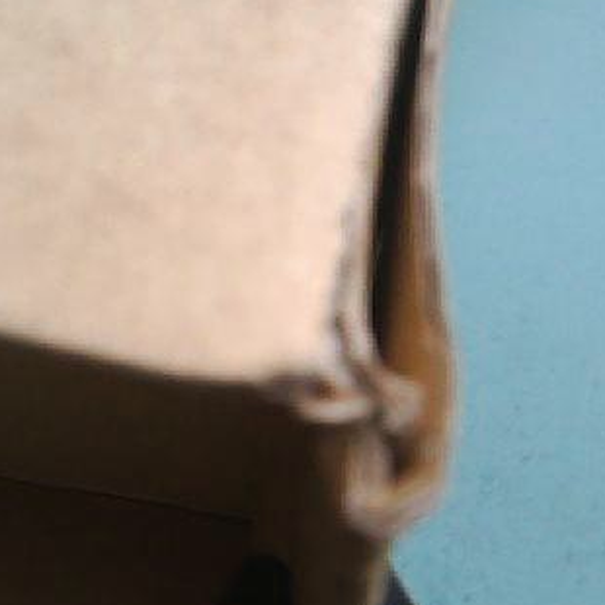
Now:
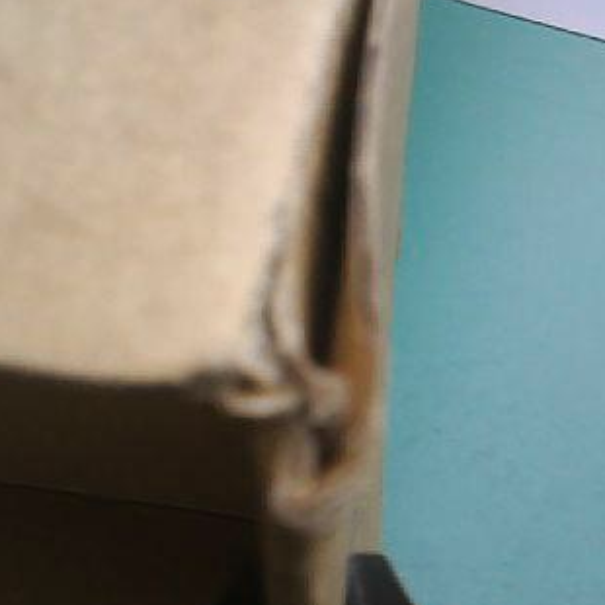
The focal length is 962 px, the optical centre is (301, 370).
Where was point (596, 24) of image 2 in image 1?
out of view
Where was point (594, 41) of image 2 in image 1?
out of view
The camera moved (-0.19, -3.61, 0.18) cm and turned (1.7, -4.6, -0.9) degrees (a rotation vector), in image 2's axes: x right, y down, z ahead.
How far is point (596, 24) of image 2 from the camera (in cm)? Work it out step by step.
In image 1: out of view, so can't triangulate
Depth ~ 44.4 cm
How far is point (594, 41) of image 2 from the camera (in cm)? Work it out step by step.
In image 1: out of view, so can't triangulate
Depth ~ 43.5 cm
